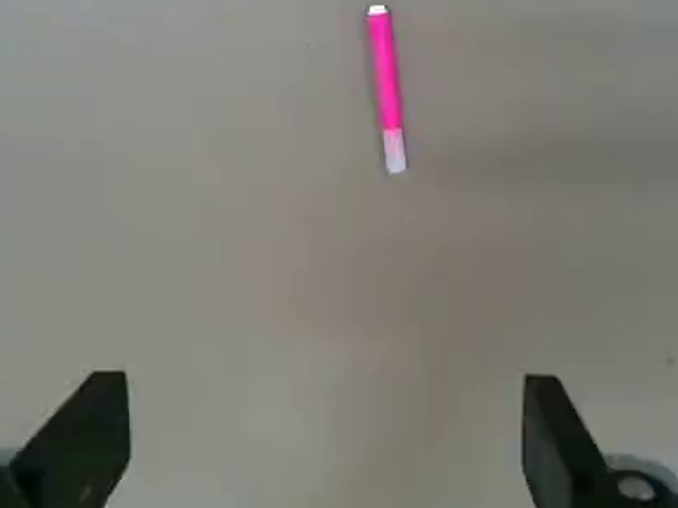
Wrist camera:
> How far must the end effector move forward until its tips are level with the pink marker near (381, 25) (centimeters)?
about 38.6 centimeters
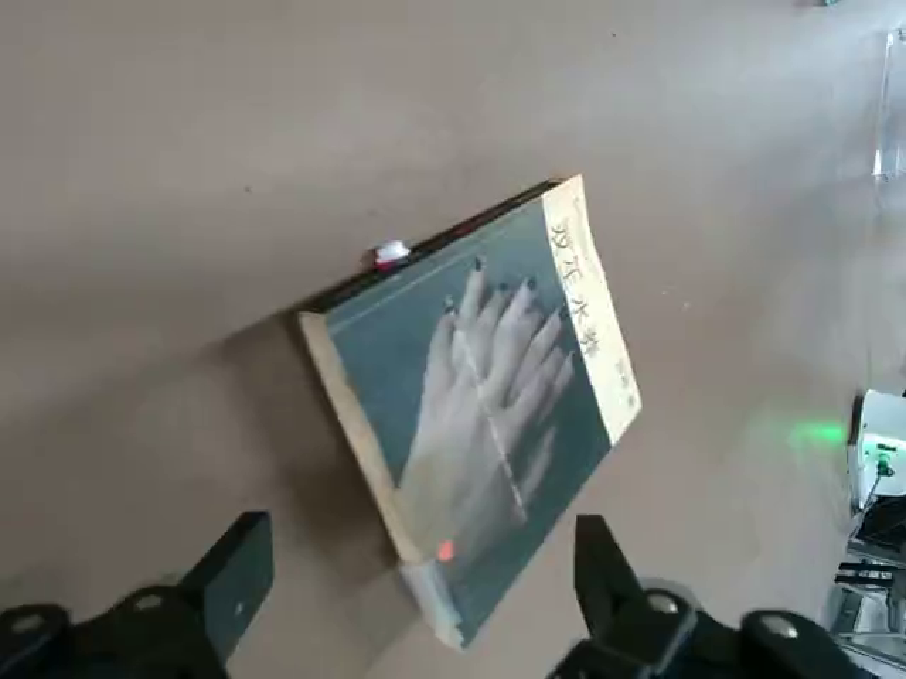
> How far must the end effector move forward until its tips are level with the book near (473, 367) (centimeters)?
about 9.7 centimeters
